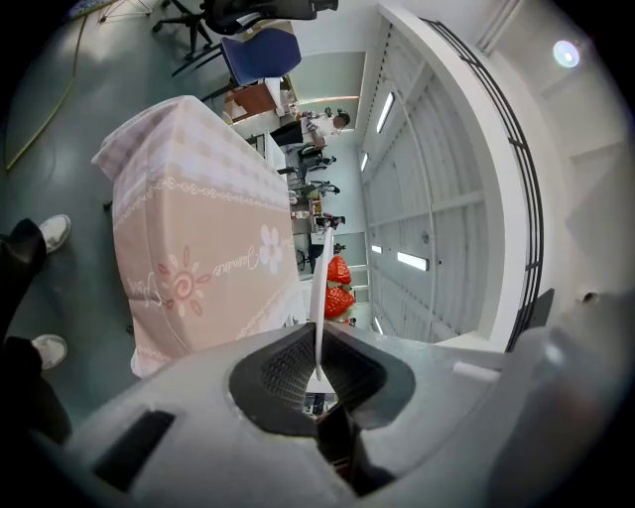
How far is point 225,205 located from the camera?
0.297 m

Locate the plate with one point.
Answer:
(318, 289)

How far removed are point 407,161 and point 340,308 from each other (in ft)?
11.970

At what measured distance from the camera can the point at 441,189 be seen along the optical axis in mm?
1824

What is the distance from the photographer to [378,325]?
179.94 inches

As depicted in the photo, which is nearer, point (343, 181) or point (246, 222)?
point (246, 222)

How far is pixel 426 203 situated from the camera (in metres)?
2.316

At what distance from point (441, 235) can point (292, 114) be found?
484.5 centimetres

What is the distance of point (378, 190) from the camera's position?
4.414m

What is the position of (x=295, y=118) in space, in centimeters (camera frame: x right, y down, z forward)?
(-65.0, -385.6, 349.4)

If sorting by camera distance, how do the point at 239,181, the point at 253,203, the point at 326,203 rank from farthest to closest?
the point at 326,203 > the point at 253,203 > the point at 239,181

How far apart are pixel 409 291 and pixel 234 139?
4.236 m

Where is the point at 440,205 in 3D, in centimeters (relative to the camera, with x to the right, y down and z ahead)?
(173.4, -63.5, 172.4)

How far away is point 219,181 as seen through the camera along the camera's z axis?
0.906ft

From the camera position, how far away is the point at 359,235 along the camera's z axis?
15.746 ft

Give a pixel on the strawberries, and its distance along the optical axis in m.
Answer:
[338,300], 0.145 m

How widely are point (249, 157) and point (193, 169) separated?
24.0 centimetres

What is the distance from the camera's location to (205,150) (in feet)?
0.738

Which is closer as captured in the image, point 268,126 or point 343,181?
point 268,126
